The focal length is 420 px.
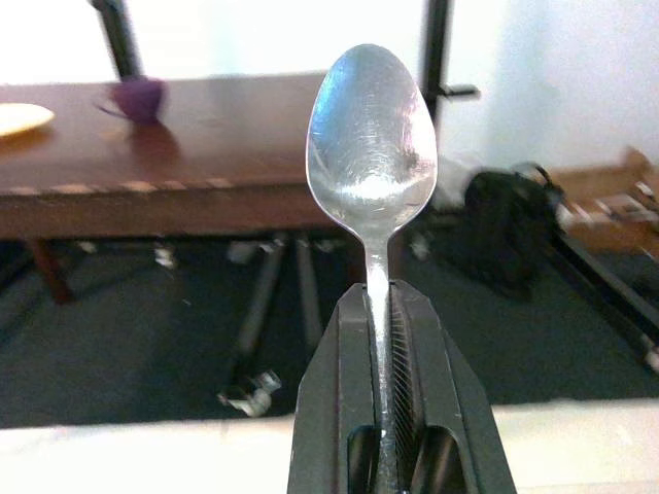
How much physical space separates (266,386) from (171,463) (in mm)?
243

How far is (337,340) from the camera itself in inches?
3.33

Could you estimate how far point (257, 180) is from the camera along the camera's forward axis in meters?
0.48

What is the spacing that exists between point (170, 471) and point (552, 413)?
819mm

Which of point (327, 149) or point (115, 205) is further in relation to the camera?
point (115, 205)

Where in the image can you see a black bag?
[511,221]

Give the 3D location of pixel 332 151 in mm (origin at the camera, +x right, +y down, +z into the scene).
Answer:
(1, -28, 130)

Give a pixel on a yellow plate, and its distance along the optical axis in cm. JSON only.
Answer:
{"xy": [21, 116], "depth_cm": 71.9}

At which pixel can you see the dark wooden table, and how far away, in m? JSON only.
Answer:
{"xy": [206, 175], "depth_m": 0.496}

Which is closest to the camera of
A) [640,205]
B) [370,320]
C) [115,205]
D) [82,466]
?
[370,320]

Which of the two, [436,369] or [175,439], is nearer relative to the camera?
[436,369]

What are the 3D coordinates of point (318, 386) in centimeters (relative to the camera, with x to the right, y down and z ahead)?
(-0.2, 2.6, 7.5)

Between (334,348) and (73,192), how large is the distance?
516 millimetres

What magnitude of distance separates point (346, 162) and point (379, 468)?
8.5 cm

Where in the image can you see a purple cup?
[136,97]

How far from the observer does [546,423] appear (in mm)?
886

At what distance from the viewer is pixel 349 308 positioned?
9.3 cm

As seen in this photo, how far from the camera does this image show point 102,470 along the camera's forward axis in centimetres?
86.0

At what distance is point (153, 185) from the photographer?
48.6 centimetres

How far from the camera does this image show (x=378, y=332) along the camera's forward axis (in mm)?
87

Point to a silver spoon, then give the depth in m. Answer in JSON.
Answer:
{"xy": [373, 145], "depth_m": 0.128}

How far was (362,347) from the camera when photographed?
0.08 meters
